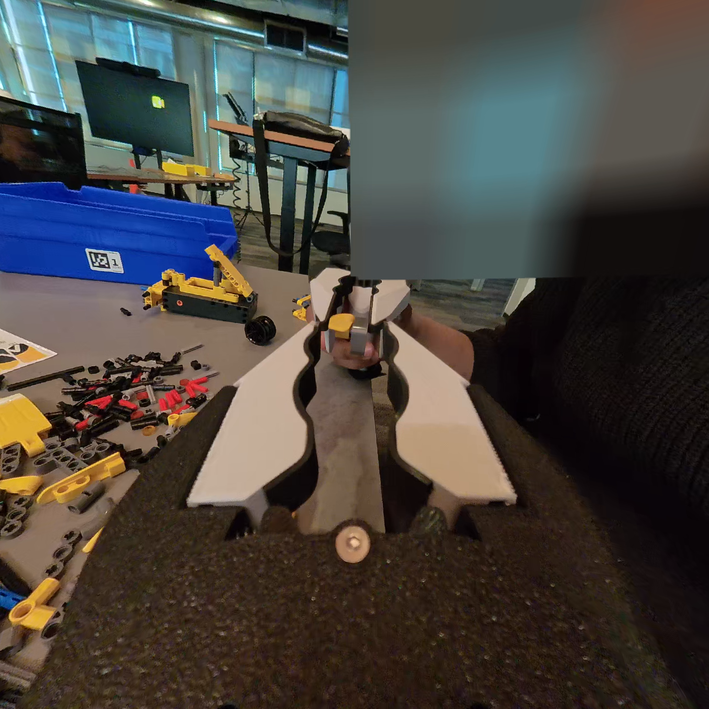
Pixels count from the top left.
Prompt: From the camera's viewpoint, is the grey table at (x=76, y=314) closer in than the blue bin at (x=115, y=230)?
1. No 2. Yes
Response: 2

Prompt: From the camera's viewpoint, is the surface at (x=151, y=43) closer in than the loose black wheel at (x=260, y=329)?
1. Yes 2. No
Response: 2

Prompt: From the camera's viewpoint, is the surface at (x=576, y=287) closer in than the surface at (x=284, y=122)?
1. Yes 2. No
Response: 1

Prompt: From the camera's viewpoint, is the surface at (x=114, y=374) closer in than the surface at (x=535, y=312)?
1. Yes 2. No
Response: 1

Prompt: From the camera's viewpoint, is the surface at (x=496, y=301) closer in than the surface at (x=310, y=690)?
1. Yes 2. No
Response: 2

Prompt: What is the distance between the blue bin at (x=115, y=230) and the grey table at (x=76, y=314), measured point to point?
1. 28.3cm 2. 13.2cm
Response: 2

Prompt: What is the true 3D distance from the loose black wheel at (x=260, y=329) to the surface at (x=114, y=374)?
1. 13.9cm 2. 23.9cm
Response: 1

Prompt: So how far is the surface at (x=535, y=312) from the surface at (x=310, y=690)?
1. 34.3cm 2. 55.5cm 3. 21.2cm 4. 89.8cm
Response: 1

